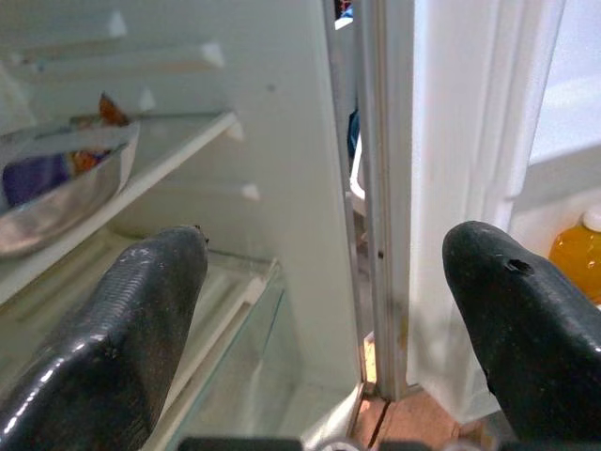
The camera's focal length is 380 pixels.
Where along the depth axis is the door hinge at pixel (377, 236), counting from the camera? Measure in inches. 15.0 inches
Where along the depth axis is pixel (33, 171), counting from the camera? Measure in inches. 8.1 inches
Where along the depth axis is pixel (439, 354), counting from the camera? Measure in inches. 16.4 inches
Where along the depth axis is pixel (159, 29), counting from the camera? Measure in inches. 12.3 inches
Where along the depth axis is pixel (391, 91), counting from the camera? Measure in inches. 11.3 inches
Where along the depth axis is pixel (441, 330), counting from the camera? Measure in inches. 15.4 inches
